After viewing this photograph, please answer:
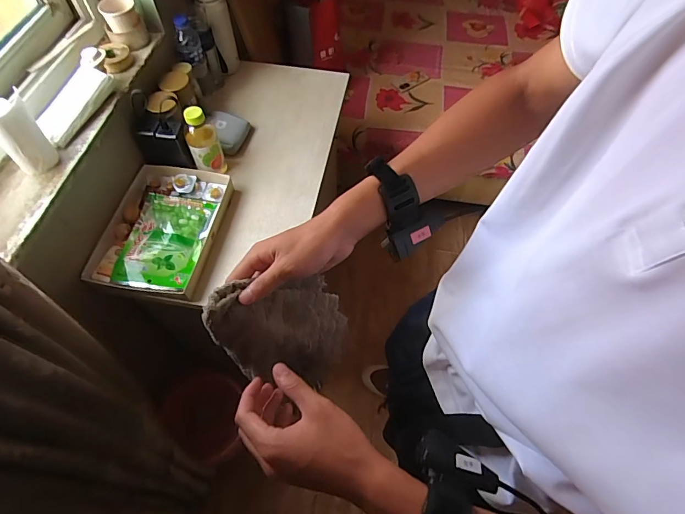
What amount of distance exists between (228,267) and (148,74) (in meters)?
0.475

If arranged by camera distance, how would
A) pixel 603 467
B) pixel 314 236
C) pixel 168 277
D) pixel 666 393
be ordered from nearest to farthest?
pixel 666 393 < pixel 603 467 < pixel 314 236 < pixel 168 277

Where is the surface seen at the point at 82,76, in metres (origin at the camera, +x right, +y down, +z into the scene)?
(-0.519, -0.361, 0.806)

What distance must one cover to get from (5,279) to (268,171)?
60.6cm

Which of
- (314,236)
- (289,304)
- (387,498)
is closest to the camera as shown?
(387,498)

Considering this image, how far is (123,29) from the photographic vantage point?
0.870 meters

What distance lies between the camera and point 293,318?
17.21 inches

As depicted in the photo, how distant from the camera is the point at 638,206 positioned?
21.9 cm

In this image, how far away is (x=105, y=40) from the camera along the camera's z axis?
915 millimetres

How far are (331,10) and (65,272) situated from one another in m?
1.049

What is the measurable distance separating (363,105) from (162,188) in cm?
83.9

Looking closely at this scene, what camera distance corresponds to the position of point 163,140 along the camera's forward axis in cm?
87.7

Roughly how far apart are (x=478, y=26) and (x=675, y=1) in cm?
175.8

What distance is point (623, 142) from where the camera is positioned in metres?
0.252

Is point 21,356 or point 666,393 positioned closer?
point 666,393

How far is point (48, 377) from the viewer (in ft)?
1.631

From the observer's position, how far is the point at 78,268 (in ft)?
2.811

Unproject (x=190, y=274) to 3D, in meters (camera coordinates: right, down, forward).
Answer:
(-0.300, 0.035, 0.797)

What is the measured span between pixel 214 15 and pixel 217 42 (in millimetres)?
79

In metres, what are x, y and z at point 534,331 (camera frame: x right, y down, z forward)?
(0.139, 0.053, 0.292)

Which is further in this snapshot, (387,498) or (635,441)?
(387,498)

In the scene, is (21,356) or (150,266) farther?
(150,266)

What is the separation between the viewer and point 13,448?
0.477m
